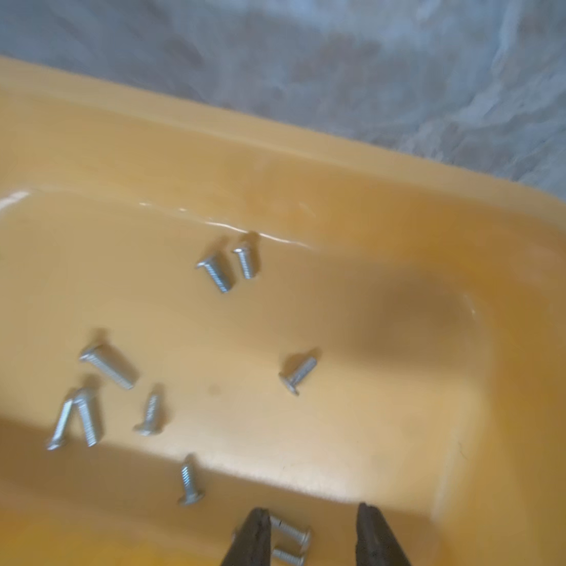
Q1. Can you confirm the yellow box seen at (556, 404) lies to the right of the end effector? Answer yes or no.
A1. yes

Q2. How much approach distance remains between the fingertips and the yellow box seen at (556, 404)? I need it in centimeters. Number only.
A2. 2.0

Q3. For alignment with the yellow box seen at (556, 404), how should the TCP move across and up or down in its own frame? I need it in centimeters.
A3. 7.2 right, 2.3 up

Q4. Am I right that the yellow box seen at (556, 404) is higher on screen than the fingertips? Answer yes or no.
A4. yes

